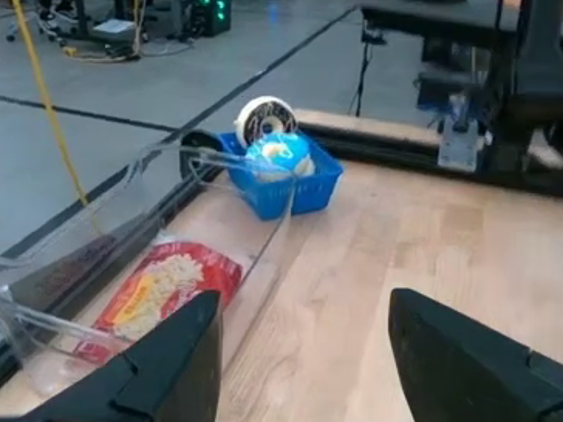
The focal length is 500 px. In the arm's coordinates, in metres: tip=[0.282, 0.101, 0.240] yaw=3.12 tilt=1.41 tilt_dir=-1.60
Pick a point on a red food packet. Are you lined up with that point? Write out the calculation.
Red food packet: at (183, 269)
Spot straight below the gripper: below the picture
Error right in the picture ≈ -0.076 m
Error up in the picture ≈ 0.297 m
Picture right, in the arm's axes = (cos(yaw), sin(yaw)) = (cos(3.12), sin(3.12)) = (-1.000, 0.022)
Picture up, in the arm's axes = (-sin(yaw), cos(yaw)) = (-0.022, -1.000)
Move = error right × picture right + error up × picture up = -0.076 × (-1.000, 0.022) + 0.297 × (-0.022, -1.000) = (0.069, -0.299) m
Target = tip + move = (0.282, 0.101) + (0.069, -0.299) = (0.351, -0.198) m
Distance to move = √(0.069² + (-0.299)²) = 0.307 m
Lined up (within 0.02 m)? 0.307 ≥ 0.02, so no
